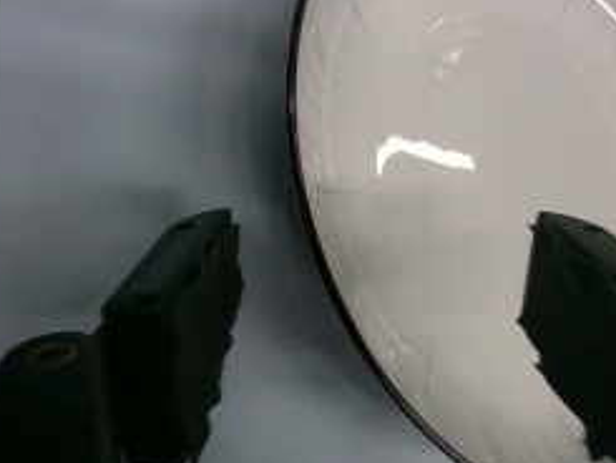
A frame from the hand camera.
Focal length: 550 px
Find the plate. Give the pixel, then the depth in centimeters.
x=529, y=122, 17.8 cm
